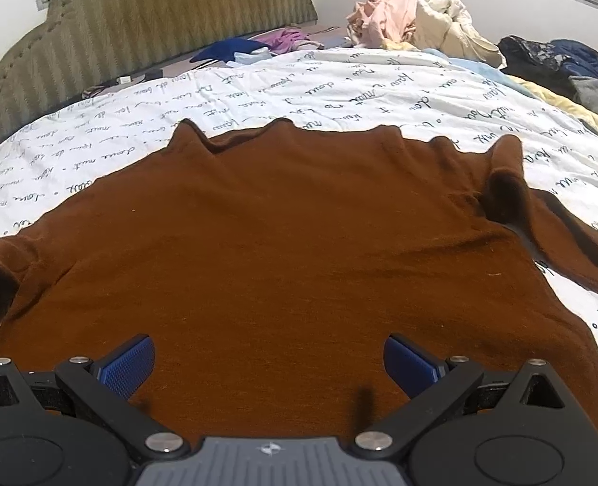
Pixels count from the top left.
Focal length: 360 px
[request] How far off is the spot at pixel (105, 46) from whoever took this picture?
[reply] 103.0 cm
[request] How far off is the spot at pixel (422, 429) from whoever took this picture?
[reply] 6.2 cm
[request] How far off is the spot at pixel (457, 313) from whoever took this picture?
[reply] 19.6 cm
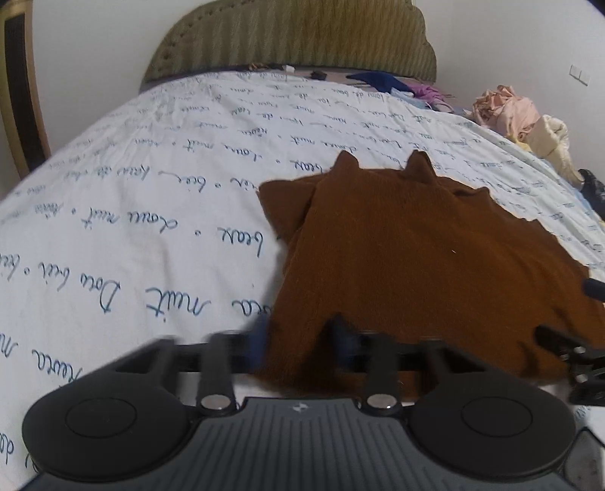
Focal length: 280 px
[request] How far off is the spot at pixel (390, 353) from whoever took this picture?
[reply] 8.7 cm
[request] How far off is the spot at pixel (126, 67) from whoever took this picture?
[reply] 69.4 cm
[request] How far off is the spot at pixel (68, 262) from whoever took this picture?
[reply] 15.6 cm
